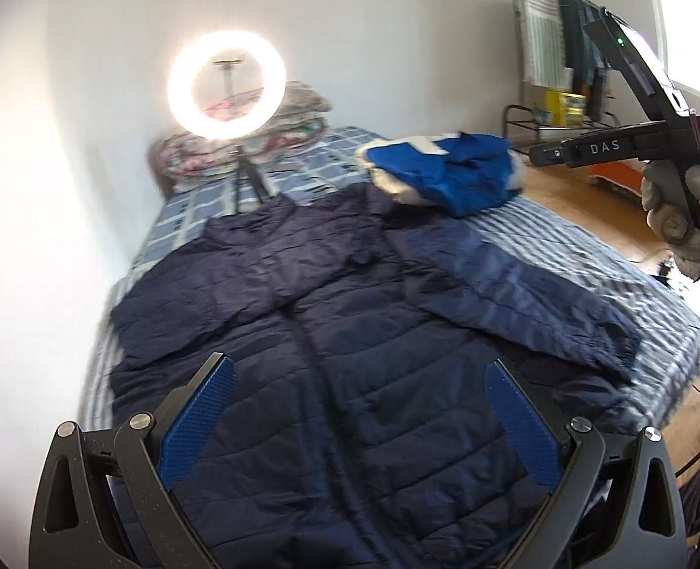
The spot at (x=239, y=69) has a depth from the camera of 538mm.
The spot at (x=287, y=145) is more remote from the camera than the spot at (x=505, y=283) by 786mm.
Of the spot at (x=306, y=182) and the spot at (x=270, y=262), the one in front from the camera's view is the spot at (x=270, y=262).
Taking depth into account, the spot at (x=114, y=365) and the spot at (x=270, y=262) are 338mm apart.
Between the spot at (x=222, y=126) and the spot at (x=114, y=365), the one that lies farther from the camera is the spot at (x=222, y=126).
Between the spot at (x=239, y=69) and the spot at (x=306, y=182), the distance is 422mm.
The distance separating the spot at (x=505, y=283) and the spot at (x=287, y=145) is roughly 1086mm.
